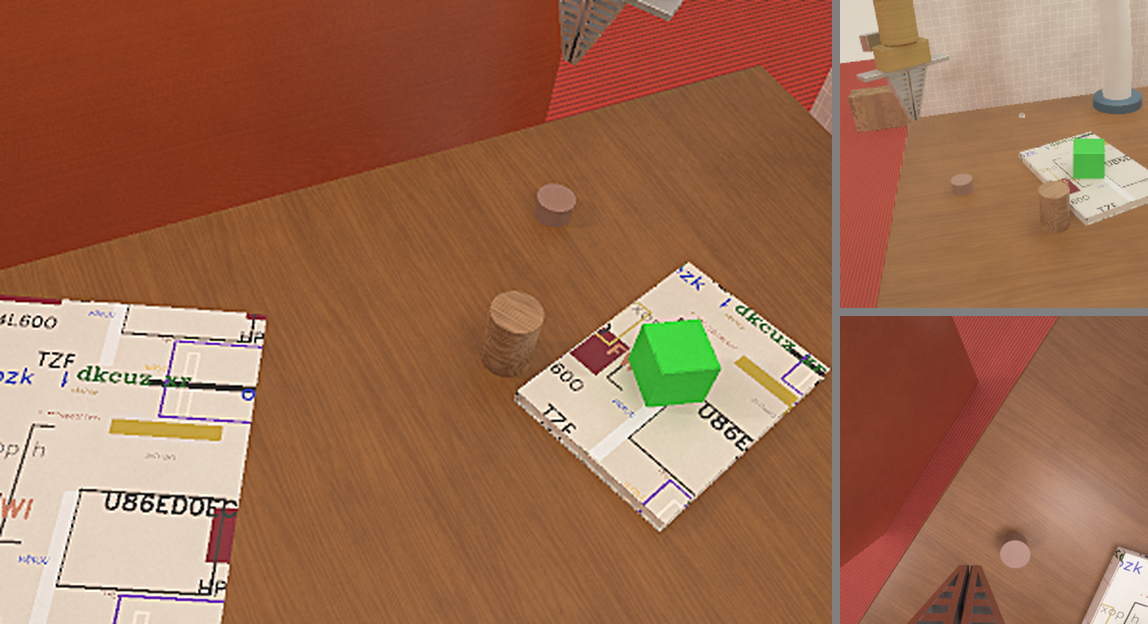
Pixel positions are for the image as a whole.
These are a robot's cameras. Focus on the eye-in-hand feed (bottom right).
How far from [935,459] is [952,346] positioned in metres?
0.689

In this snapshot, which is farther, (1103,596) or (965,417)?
(965,417)

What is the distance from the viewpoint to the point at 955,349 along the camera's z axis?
0.644 metres

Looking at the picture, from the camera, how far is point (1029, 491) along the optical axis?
0.634 feet

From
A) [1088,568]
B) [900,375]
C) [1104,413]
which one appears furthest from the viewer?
[900,375]

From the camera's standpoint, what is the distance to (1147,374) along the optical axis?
17.1 cm

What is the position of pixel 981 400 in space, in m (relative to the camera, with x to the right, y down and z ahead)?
(-0.074, -0.414, 1.093)

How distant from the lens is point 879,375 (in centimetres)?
42.2

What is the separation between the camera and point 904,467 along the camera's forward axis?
86.5 centimetres

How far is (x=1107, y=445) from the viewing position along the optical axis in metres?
0.182

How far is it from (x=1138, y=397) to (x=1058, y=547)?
17.1 cm

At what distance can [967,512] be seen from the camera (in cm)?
20.1

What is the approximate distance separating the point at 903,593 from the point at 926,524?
9.5 centimetres

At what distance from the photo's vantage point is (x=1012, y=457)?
0.621ft

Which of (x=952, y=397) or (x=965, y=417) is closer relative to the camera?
(x=952, y=397)

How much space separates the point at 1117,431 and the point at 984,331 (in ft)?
3.781

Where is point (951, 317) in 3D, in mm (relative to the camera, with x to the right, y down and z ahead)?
(-122, -436, 522)
